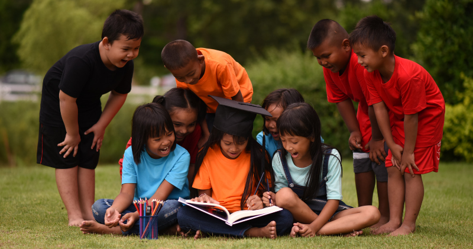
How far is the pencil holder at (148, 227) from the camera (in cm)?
579.3
